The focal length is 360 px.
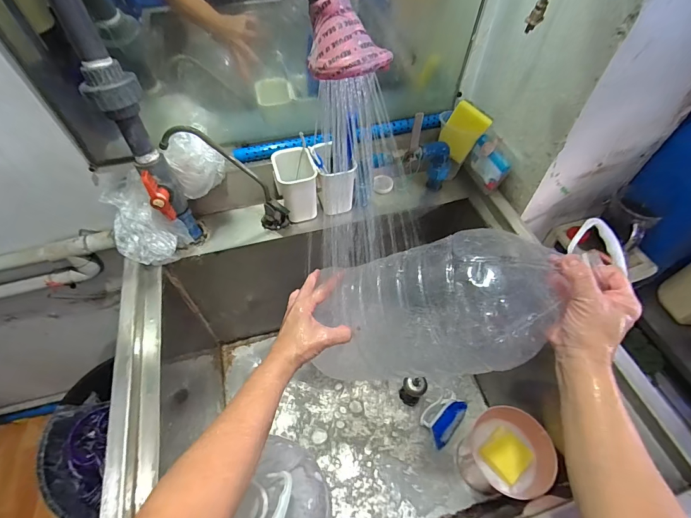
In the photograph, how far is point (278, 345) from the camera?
435 mm

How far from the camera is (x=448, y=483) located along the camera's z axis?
0.788m

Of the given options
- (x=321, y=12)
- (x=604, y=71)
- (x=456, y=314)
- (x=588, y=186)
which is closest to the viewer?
(x=321, y=12)

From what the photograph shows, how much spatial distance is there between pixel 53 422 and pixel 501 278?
998mm

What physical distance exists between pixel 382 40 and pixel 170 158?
1.361 feet

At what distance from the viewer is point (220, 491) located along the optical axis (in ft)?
1.050

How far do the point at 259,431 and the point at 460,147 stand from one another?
2.022 feet

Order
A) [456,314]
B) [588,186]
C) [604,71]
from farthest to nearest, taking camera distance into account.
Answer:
[588,186], [604,71], [456,314]

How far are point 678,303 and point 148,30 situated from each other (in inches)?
64.05

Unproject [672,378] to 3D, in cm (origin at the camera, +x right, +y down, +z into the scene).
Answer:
(69.9, 25.6, 76.7)

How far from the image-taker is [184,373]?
3.237 feet

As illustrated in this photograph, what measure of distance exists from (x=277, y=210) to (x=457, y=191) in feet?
1.280

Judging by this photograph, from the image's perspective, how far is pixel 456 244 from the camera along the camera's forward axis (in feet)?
1.387

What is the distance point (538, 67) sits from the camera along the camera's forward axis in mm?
588

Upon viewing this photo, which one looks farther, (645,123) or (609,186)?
(609,186)

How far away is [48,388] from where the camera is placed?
1429mm

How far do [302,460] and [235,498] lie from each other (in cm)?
19.6

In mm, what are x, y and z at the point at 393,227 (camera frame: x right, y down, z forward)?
(100, -66, 743)

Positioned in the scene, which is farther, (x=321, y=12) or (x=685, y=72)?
(x=685, y=72)

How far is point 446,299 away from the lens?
403mm

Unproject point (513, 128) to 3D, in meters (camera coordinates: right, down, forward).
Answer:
(0.315, -0.244, 0.671)

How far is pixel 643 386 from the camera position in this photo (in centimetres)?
49.0

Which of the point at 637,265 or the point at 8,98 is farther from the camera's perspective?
the point at 637,265
